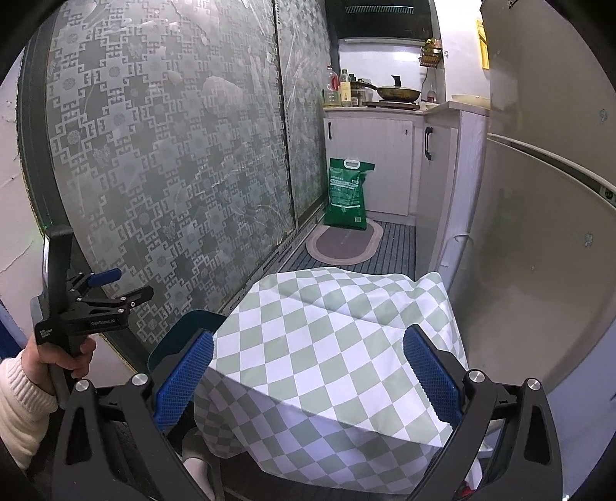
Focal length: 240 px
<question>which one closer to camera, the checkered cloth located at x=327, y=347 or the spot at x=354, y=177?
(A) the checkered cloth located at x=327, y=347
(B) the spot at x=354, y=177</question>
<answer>A</answer>
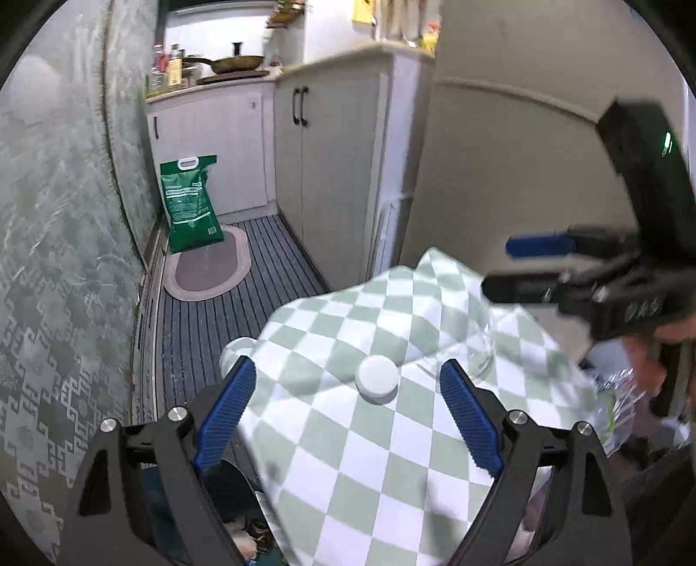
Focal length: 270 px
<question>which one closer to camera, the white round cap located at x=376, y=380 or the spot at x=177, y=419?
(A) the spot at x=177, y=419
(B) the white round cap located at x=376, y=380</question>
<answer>A</answer>
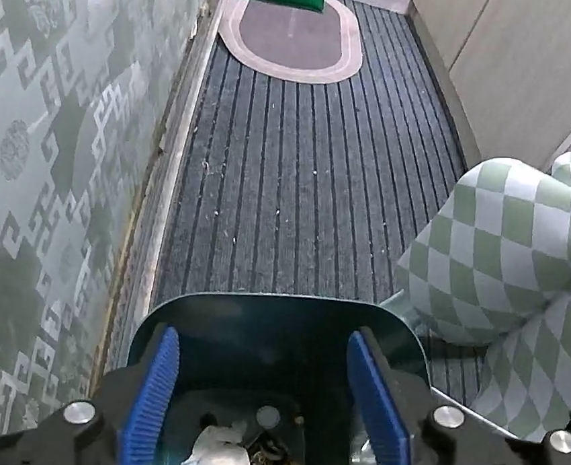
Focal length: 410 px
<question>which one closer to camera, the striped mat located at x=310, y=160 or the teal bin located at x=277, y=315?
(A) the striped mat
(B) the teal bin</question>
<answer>B</answer>
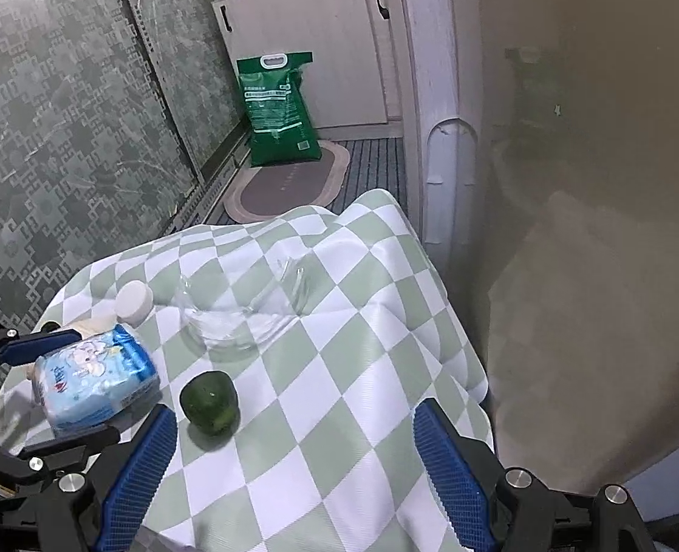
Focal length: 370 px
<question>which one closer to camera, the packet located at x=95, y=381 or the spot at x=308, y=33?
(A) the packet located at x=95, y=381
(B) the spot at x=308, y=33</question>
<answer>A</answer>
